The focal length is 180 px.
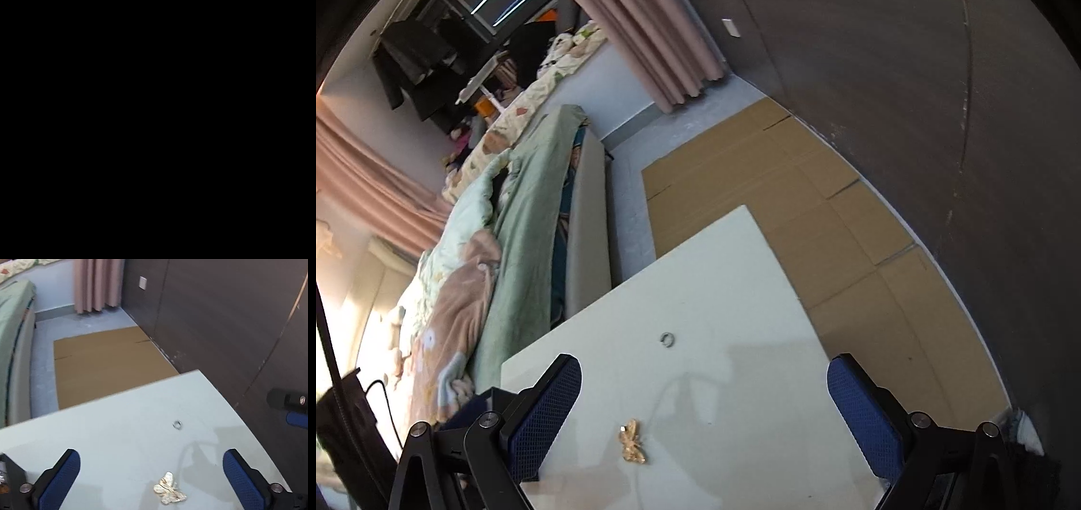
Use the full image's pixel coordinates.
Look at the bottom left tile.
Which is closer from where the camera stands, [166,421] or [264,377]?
[166,421]

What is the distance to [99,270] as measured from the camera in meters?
1.14

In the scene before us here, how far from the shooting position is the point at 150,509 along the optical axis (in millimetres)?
168

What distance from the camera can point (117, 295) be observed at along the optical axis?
1.42 meters

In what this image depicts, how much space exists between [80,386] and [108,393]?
0.16 metres

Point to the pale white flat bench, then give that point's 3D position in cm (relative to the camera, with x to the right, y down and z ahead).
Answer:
(120, 424), at (-4.7, 5.6, 24.4)

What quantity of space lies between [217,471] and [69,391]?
80.1 centimetres

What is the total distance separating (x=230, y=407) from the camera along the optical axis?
11.66 inches

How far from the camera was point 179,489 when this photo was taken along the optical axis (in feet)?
0.62

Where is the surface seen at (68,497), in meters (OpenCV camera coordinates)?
(-0.102, 0.131, 0.158)

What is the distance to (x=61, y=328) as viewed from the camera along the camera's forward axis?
1.23 metres

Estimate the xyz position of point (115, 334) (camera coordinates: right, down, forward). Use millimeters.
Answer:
(-277, -371, 1240)

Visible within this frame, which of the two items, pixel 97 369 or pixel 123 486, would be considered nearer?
pixel 123 486

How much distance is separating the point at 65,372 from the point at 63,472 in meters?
0.95

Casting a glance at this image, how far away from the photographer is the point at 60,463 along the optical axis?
80 mm

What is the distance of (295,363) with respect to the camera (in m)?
0.42

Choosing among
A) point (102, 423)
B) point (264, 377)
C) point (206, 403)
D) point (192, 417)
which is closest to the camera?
point (102, 423)

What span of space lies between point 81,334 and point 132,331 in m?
0.39
